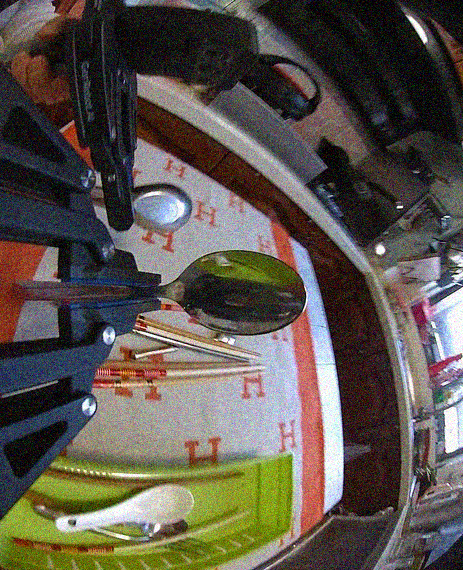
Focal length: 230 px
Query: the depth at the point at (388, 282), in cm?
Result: approximately 108.8 centimetres
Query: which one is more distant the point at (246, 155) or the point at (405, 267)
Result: the point at (405, 267)
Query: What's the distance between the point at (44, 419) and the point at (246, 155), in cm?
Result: approximately 55.1 centimetres
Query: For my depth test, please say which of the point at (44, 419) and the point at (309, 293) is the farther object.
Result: the point at (309, 293)
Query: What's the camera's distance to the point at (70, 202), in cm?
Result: approximately 6.0 centimetres
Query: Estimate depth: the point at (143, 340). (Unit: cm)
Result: approximately 20.7 centimetres
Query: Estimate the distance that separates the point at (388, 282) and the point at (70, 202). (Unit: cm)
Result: approximately 139.1 centimetres
